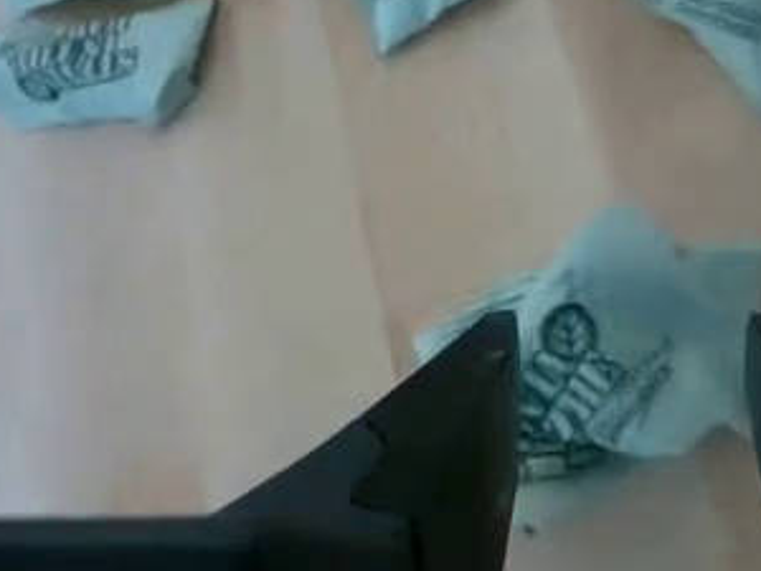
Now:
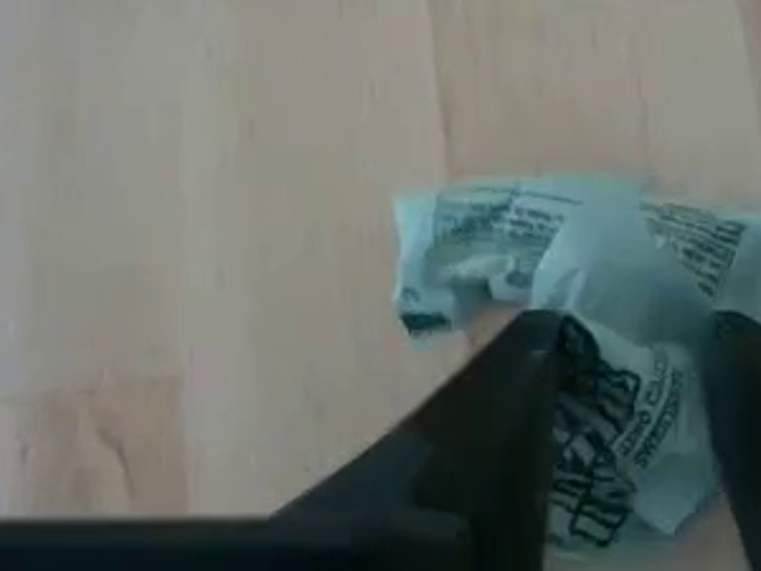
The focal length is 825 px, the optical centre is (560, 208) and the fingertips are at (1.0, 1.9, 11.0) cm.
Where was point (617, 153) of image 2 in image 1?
[496, 220]
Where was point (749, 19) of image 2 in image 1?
[584, 92]
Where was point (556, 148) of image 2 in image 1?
[450, 224]
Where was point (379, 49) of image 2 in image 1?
[313, 176]
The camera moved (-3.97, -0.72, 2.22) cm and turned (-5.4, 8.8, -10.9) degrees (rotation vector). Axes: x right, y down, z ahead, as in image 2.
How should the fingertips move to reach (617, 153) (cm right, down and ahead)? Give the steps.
In image 1: (496, 220)
Lens distortion: small
With the camera's turn undone = (496, 220) rotated by (5.4, -8.8, 10.9) degrees = (372, 117)
Shift in x = 372 - 617 = -245 px
Pixels from centre = 372 - 560 = -188 px
Depth = (focal length * move right - pixels from centre * move ahead) / shift = (825 * (-3.97) - (-188) * 2.22) / (-245) = (-3275.25 - (-417.36)) / (-245) = -2857.89 / (-245) = 11.7 cm
Right of the camera = (x - centre x) * depth / focal length = (617 - 560) * 11.7 / 825 = 0.8 cm
Down from the camera = (y - centre y) * depth / focal length = (153 - 208) * 11.7 / 825 = -0.8 cm
From the fingertips = (right, down, depth) - fingertips = (0.8, -0.8, 11.7) - (1.0, 1.9, 11.0) = (-0.2, -2.7, 0.7) cm
Would the fingertips close on that exact spot? no
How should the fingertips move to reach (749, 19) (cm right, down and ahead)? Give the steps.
In image 1: (584, 92)
Lens distortion: small
With the camera's turn undone = (584, 92) rotated by (5.4, -8.8, 10.9) degrees = (486, 6)
Shift in x = 486 - 749 = -263 px
Pixels from centre = 486 - 560 = -74 px
Depth = (focal length * move right - pixels from centre * move ahead) / shift = (825 * (-3.97) - (-74) * 2.22) / (-263) = (-3275.25 - (-164.28)) / (-263) = -3110.97 / (-263) = 11.8 cm
Right of the camera = (x - centre x) * depth / focal length = (749 - 560) * 11.8 / 825 = 2.7 cm
Down from the camera = (y - centre y) * depth / focal length = (19 - 208) * 11.8 / 825 = -2.7 cm
From the fingertips = (right, down, depth) - fingertips = (2.7, -2.7, 11.8) - (1.0, 1.9, 11.0) = (1.7, -4.6, 0.8) cm
Would the fingertips close on that exact spot? no
